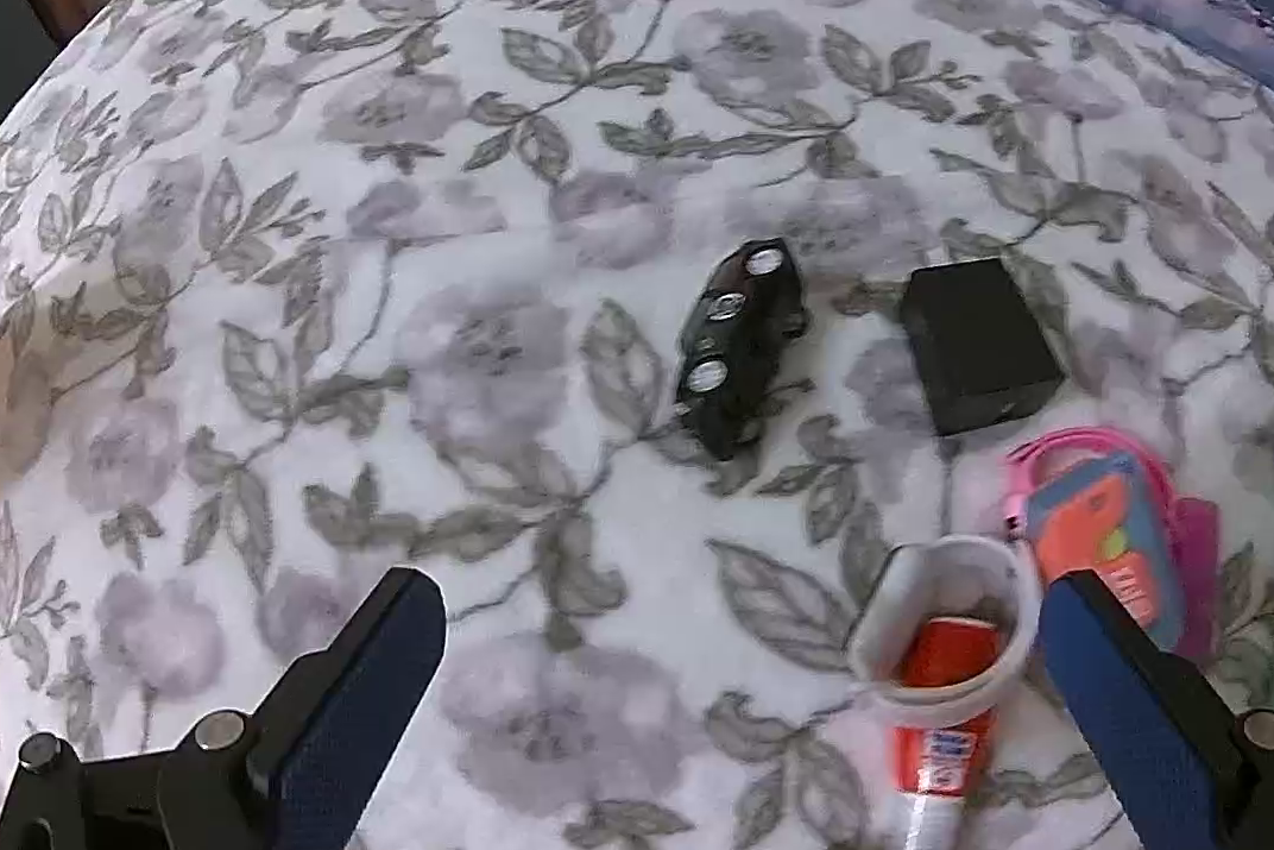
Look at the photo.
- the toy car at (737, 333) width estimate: 33 millimetres
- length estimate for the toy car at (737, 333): 69 millimetres
